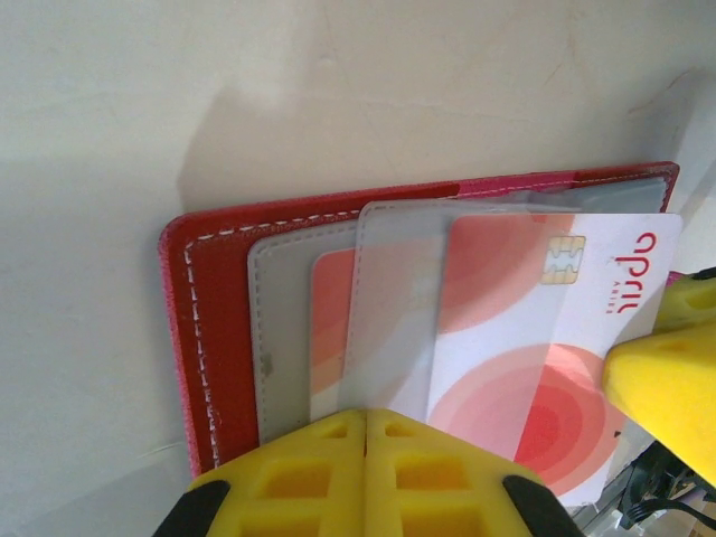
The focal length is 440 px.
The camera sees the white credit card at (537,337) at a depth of 10.5 centimetres.
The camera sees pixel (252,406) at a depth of 7.7 centimetres.
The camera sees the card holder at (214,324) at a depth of 6.8 centimetres.
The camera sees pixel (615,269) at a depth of 10.1 centimetres.
